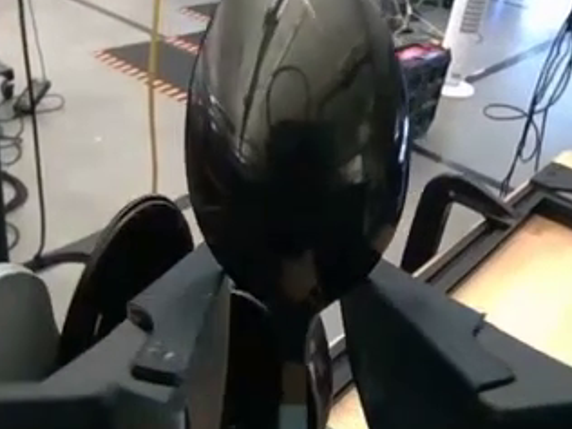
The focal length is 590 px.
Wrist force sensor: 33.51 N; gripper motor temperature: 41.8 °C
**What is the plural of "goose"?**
geese

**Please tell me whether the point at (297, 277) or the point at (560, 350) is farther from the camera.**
The point at (560, 350) is the more distant one.

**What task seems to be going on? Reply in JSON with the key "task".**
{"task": "handling a utensil with the gripper"}

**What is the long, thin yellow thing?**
a hanging cable

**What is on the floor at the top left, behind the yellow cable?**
It is a dark mat with red and white striped edges.

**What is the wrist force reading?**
33.51 N

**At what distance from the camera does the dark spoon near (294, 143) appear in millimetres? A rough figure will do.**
79 millimetres from the camera.

